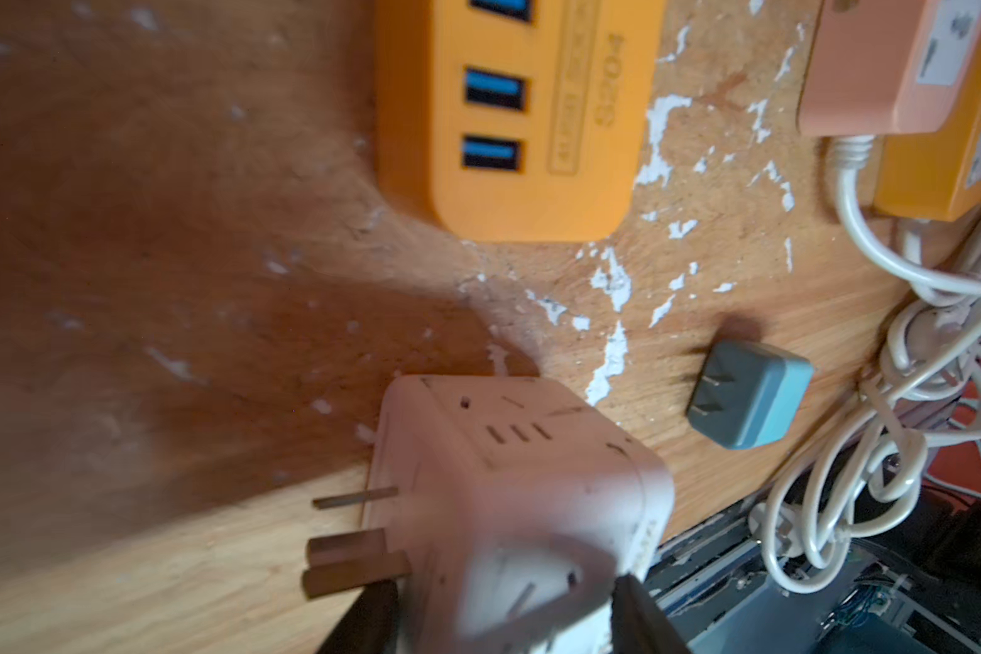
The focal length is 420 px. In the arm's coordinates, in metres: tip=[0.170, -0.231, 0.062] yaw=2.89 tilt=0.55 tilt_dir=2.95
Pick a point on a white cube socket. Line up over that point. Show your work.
White cube socket: at (517, 487)
Where the gripper would land: (499, 593)
Offset right in the image: about 0.001 m
Offset up in the image: about 0.032 m
Image right, in the arm's axes = (cos(yaw), sin(yaw)) = (cos(2.89), sin(2.89)) = (-0.969, 0.249)
Image up, in the arm's axes = (-sin(yaw), cos(yaw)) = (-0.249, -0.969)
Move = offset right * image right + offset up * image up = 0.001 * (-0.969, 0.249) + 0.032 * (-0.249, -0.969) = (-0.009, -0.031) m
New position = tip + move = (0.170, -0.231) + (-0.009, -0.031) = (0.161, -0.262) m
Distance to move = sqrt((-0.009)^2 + (-0.031)^2) = 0.032 m
Lined up before moving (within 0.02 m)? 0.032 >= 0.02, so no
